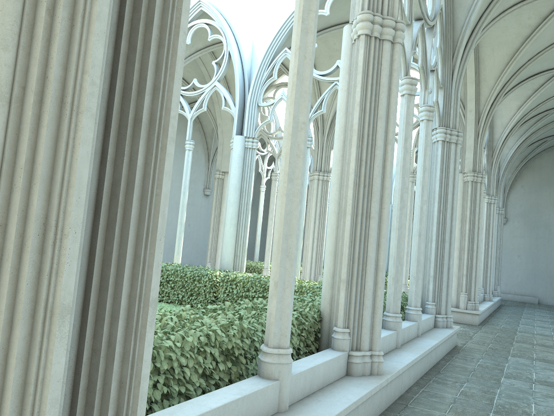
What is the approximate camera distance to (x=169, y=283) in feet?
35.8

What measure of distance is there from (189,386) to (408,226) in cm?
1167

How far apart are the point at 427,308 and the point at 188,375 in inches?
258

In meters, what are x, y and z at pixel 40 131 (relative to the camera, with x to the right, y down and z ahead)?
(-0.77, -0.25, 1.57)

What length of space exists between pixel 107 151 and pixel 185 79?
16011 millimetres

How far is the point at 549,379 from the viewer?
6.93 m

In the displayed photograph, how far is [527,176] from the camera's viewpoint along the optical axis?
2405 cm

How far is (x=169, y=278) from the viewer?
35.6 ft

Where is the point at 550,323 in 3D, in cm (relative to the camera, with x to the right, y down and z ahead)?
(835, 353, 1466)

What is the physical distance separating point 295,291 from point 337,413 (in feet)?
18.7

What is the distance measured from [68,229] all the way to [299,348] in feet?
11.4

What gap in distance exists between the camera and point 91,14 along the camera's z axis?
1628 mm

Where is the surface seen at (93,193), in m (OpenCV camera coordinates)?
(-0.72, -0.06, 1.89)

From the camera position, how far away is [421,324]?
754 centimetres

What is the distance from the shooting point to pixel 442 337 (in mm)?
7634

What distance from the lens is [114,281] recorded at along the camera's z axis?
1.89 meters

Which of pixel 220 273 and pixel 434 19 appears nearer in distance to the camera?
pixel 434 19

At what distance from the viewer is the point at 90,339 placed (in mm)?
1867

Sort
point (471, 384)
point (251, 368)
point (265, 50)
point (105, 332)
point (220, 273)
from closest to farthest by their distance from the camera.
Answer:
point (105, 332)
point (251, 368)
point (471, 384)
point (220, 273)
point (265, 50)

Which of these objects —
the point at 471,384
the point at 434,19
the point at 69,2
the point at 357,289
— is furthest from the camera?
the point at 434,19

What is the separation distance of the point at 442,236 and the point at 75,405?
8.08 meters

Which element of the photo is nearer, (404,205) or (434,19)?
(404,205)

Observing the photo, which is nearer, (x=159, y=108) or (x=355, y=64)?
(x=159, y=108)
